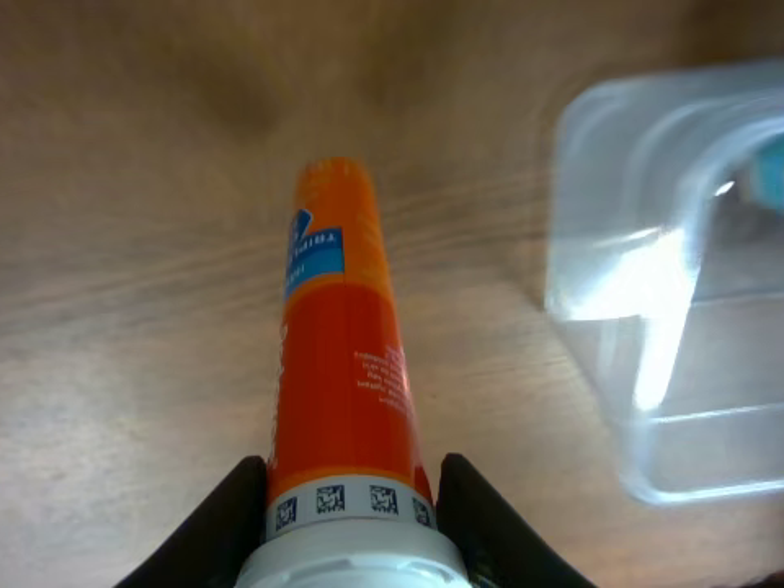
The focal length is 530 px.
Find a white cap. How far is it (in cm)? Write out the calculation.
Position in the image: (348, 552)
Edges: (253, 553), (458, 553)
Span in pixels = 458 - 253 = 205 px
Real span ≈ 2.8 cm
Depth = focal length × real span / span in pixels = 530 × 2.8 / 205 = 7.2 cm
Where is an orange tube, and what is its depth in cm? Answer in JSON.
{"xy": [348, 474], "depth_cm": 7.9}
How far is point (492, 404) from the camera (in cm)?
28.4
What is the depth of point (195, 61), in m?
0.195
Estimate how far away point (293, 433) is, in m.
0.089
